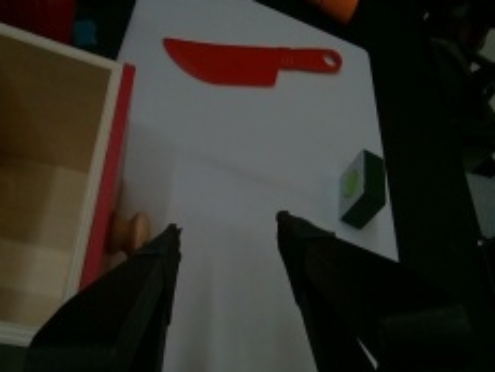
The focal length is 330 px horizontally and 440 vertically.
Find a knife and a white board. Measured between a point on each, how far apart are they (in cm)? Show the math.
Knife: at (218, 65), depth ≈ 32.2 cm
White board: at (218, 164), depth ≈ 28.1 cm
Offset across the image ≈ 7.4 cm
Depth offset = 32.2 - 28.1 = 4.1 cm
Total distance = √(offset across the image² + depth offset²) = √(7.4² + 4.1²) = 8.5 cm
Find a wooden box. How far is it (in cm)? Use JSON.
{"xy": [35, 125], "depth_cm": 19.9}
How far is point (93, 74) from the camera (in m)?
0.169
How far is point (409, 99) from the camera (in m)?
0.390
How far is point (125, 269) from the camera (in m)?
0.103
